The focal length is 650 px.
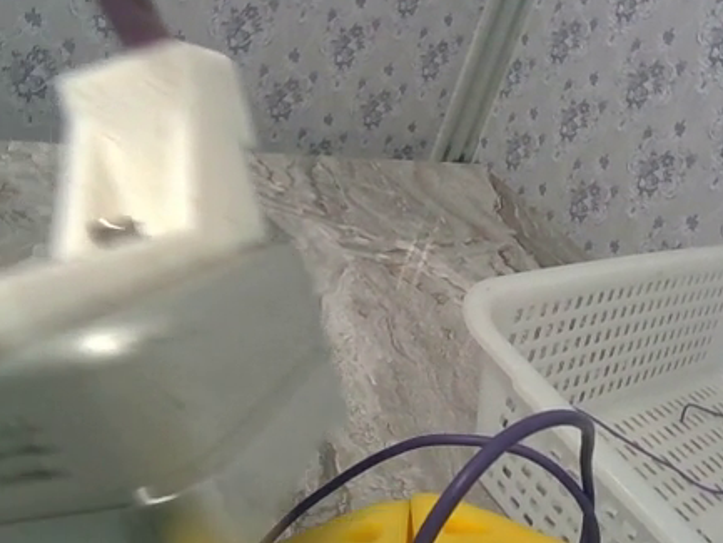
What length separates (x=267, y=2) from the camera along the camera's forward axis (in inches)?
24.30

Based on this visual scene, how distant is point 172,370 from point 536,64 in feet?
2.43

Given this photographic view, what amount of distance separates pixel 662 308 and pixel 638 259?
0.06 metres

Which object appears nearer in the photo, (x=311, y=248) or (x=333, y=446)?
(x=333, y=446)

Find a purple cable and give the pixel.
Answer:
(486, 456)

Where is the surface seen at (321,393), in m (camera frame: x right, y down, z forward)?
(-0.005, 0.015, 0.081)

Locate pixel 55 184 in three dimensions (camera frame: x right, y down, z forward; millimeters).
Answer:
(-221, -63, 486)

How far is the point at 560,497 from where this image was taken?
11.01 inches

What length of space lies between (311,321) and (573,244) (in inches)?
24.16

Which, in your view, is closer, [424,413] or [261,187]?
[424,413]

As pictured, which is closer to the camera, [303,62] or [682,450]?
[682,450]

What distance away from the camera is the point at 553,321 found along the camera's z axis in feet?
1.16

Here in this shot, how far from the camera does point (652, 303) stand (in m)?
0.41

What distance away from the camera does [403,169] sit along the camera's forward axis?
691 millimetres

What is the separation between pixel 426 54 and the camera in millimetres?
735

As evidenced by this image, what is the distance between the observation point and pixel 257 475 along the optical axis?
61 mm

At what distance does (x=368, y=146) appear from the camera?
30.43 inches

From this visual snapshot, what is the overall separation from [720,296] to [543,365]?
196mm
